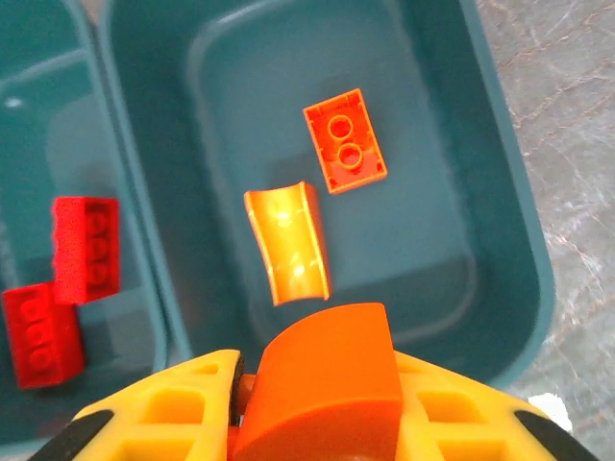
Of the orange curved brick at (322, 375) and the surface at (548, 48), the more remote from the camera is the surface at (548, 48).
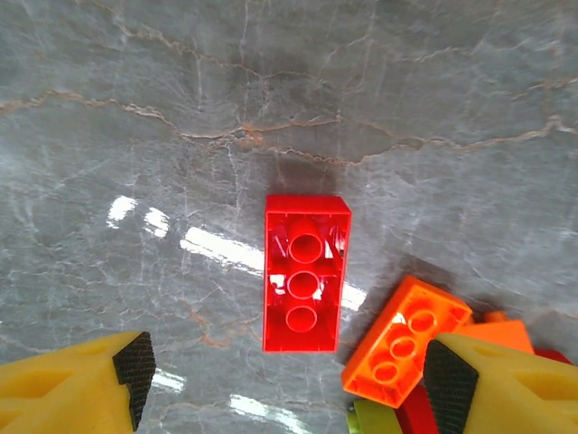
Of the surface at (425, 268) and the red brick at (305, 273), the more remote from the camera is the surface at (425, 268).
